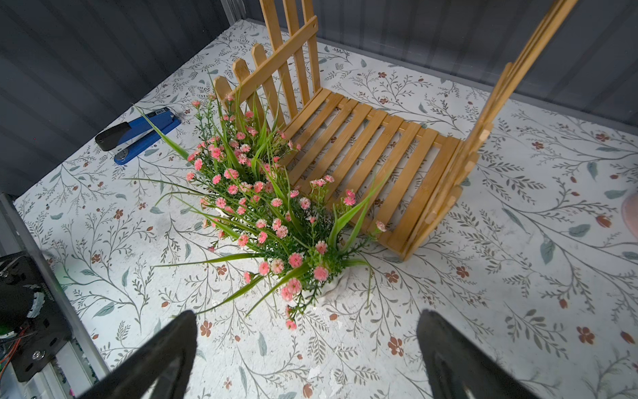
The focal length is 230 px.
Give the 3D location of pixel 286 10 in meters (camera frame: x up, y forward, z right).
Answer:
(0.256, 0.324, -0.048)

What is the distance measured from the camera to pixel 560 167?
0.365 m

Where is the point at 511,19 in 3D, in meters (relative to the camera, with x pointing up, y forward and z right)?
(0.286, 0.393, 0.329)

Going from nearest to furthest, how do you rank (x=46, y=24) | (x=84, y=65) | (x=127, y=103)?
(x=46, y=24) → (x=84, y=65) → (x=127, y=103)

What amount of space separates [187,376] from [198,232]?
13.09 inches

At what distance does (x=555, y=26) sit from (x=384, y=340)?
0.312 meters

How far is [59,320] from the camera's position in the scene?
0.329 m

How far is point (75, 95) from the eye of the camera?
489mm

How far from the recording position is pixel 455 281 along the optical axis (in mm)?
309

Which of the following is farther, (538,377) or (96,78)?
(96,78)

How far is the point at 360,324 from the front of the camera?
29.8 cm

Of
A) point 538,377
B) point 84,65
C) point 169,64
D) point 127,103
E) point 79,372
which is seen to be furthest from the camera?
point 169,64

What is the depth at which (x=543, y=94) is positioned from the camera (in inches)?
17.51

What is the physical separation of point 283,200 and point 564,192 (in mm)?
417

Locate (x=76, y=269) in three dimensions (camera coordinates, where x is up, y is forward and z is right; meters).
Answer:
(-0.110, 0.372, -0.407)

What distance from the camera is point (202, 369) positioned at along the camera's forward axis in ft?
0.960

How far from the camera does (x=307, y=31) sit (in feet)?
1.203

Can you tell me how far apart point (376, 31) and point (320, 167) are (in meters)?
0.372

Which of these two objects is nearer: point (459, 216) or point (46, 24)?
point (459, 216)

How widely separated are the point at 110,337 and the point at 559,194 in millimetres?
682

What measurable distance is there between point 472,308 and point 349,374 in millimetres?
171

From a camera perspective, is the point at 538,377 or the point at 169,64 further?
the point at 169,64

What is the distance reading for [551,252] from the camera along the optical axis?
1.027ft
